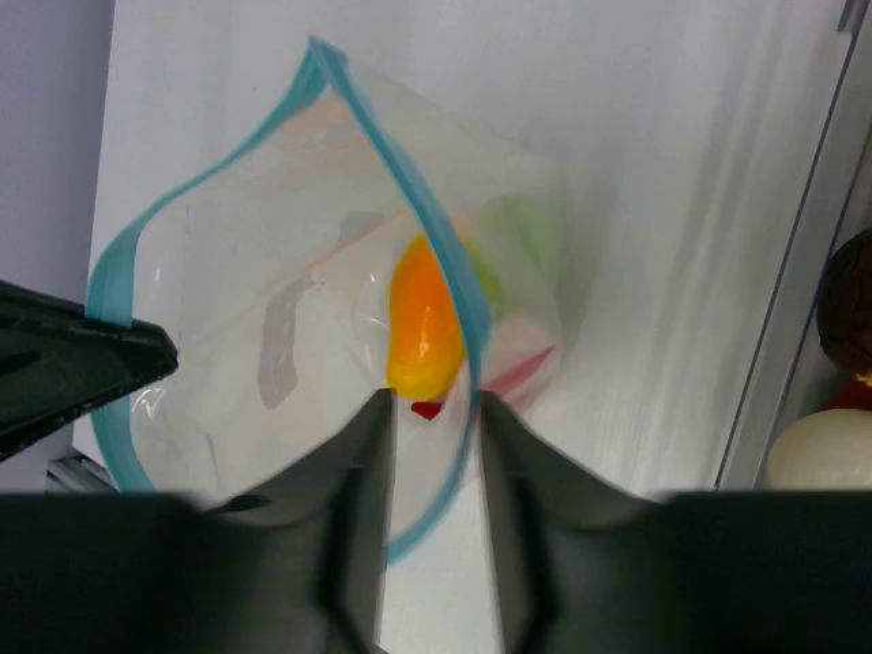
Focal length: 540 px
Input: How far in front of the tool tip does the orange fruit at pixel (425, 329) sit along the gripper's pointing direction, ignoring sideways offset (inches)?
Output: 4.8
